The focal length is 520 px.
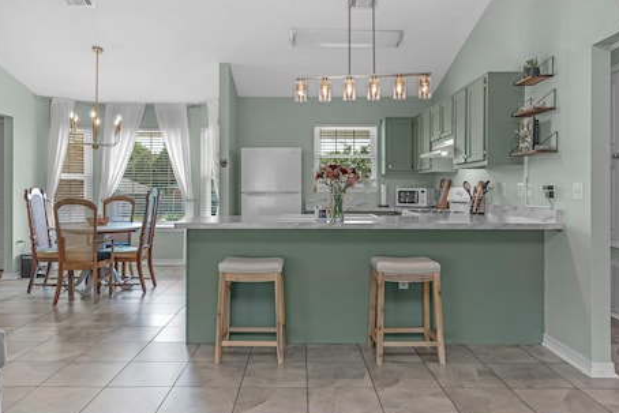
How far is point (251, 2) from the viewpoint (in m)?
4.69

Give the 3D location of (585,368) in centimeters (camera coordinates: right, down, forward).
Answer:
(169, 99, 322)

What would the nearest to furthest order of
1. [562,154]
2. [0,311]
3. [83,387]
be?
[83,387]
[562,154]
[0,311]

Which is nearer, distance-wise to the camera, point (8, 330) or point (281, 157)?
point (8, 330)

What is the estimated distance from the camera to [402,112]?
6.99m

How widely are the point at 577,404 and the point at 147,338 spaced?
2835mm

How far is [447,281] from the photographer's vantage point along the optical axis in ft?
12.3

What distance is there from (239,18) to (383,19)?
1.41 metres

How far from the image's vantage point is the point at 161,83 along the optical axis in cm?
652

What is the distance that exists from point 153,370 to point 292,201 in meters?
3.34

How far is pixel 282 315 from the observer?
3389 millimetres

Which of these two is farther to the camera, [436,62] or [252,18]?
[436,62]

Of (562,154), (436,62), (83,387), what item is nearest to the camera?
(83,387)

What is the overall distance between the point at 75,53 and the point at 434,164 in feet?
14.0

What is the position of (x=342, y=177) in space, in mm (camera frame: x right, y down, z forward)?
(231, -201, 3587)

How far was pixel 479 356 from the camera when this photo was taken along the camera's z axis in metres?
3.50

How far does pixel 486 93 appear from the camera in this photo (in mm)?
4059

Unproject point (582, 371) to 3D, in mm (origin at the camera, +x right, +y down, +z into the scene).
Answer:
(1672, 1008, 3227)

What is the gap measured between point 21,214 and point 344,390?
548 cm

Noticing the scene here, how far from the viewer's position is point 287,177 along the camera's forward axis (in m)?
6.26

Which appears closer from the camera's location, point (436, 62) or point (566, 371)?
point (566, 371)

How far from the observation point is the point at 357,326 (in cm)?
375

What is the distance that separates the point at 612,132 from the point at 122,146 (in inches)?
235
